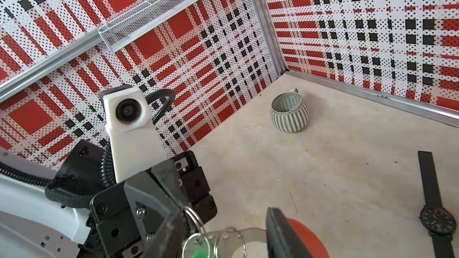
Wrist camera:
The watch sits 34cm from the camera.
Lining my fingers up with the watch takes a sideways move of 33cm to the right.
